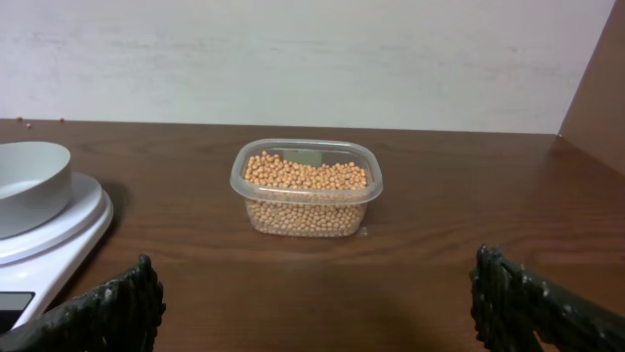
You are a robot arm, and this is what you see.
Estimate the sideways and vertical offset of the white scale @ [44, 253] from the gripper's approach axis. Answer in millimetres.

242 millimetres to the left; 113 millimetres down

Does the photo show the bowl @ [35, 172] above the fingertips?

yes

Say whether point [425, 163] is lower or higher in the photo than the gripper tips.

higher

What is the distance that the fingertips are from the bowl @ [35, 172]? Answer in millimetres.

approx. 385 millimetres

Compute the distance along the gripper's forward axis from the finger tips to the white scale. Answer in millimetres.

approx. 156 millimetres

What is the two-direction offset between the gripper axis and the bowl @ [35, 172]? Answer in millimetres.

297 millimetres to the left; 68 millimetres down

